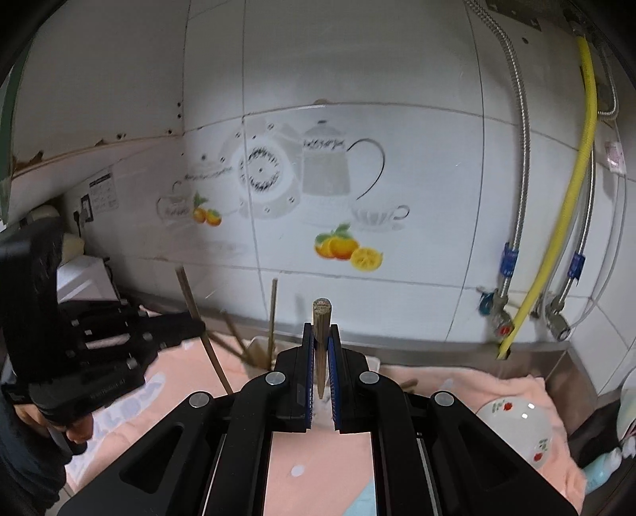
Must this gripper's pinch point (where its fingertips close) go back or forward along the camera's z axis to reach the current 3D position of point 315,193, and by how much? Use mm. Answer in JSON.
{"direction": "forward", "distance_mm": 194}

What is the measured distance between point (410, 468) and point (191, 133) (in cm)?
45.4

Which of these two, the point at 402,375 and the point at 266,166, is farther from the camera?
the point at 402,375

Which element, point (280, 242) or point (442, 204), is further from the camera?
point (280, 242)

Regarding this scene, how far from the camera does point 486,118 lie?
0.689 feet

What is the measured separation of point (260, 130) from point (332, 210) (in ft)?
0.510

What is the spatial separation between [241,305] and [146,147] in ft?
1.244

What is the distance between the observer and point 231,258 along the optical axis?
41.2cm

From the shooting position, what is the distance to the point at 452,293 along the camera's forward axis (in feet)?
1.095

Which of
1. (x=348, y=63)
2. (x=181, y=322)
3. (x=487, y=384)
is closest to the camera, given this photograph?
(x=181, y=322)

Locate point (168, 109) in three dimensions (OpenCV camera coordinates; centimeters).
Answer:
(-23.8, -25.7, 27.4)

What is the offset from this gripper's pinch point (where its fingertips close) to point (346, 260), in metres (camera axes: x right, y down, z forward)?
(0.041, -0.050, 0.229)

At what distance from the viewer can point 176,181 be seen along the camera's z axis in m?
0.370

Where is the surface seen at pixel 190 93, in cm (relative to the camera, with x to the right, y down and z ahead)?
(-21.1, -29.4, 28.7)

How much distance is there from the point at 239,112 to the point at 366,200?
228 millimetres

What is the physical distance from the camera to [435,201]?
284 mm

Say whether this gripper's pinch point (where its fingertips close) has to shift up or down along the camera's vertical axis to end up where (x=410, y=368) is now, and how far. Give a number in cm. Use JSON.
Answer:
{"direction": "down", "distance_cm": 13.3}

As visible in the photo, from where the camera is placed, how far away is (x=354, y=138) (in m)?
0.275

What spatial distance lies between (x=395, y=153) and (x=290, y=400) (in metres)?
0.294

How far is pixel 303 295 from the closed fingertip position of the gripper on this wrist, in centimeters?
27.9

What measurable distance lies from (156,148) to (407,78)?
434mm

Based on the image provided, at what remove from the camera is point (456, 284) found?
0.325 meters

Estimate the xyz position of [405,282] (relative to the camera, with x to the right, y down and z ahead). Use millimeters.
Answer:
(132, 19, 348)

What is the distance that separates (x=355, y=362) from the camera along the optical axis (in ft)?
0.301

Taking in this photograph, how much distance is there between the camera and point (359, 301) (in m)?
0.384

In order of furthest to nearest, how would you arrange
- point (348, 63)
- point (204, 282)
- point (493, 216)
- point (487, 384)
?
point (204, 282) > point (487, 384) > point (493, 216) > point (348, 63)

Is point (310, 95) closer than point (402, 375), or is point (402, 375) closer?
point (310, 95)
